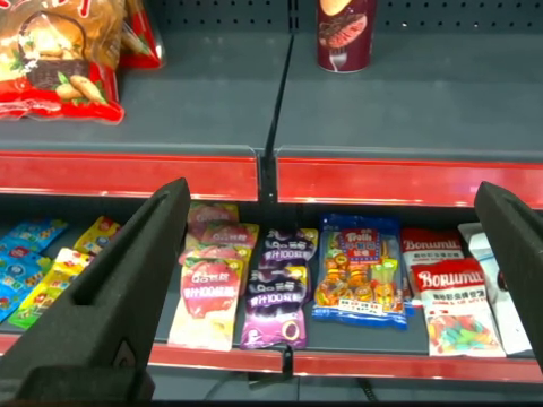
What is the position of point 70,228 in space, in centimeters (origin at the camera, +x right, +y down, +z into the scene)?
(-44.0, 5.7, 87.1)

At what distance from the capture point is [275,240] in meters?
0.76

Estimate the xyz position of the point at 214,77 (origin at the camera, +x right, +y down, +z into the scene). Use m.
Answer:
(-0.065, -0.147, 0.446)

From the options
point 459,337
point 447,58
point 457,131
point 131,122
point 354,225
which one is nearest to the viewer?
point 457,131

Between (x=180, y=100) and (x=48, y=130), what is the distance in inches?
5.03

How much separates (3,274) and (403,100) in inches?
31.62

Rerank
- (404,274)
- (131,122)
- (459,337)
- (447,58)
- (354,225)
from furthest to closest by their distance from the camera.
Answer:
(354,225), (404,274), (459,337), (447,58), (131,122)

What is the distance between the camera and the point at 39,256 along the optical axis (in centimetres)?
81.1

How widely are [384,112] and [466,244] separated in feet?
1.51

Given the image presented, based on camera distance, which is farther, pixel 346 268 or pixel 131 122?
pixel 346 268

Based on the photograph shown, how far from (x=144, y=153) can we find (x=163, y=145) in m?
0.02

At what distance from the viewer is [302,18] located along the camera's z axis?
524 millimetres

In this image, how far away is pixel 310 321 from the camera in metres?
0.63

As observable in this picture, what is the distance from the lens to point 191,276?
683mm

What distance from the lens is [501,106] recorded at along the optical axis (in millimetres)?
360

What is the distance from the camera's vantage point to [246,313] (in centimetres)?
64.9

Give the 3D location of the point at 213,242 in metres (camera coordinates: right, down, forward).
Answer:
(-0.113, 0.079, 0.756)

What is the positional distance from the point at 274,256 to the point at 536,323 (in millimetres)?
644

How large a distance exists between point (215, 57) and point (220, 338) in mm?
435

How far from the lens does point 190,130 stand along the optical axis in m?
0.36

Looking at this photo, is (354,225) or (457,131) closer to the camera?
(457,131)

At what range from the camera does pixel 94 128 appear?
1.245ft
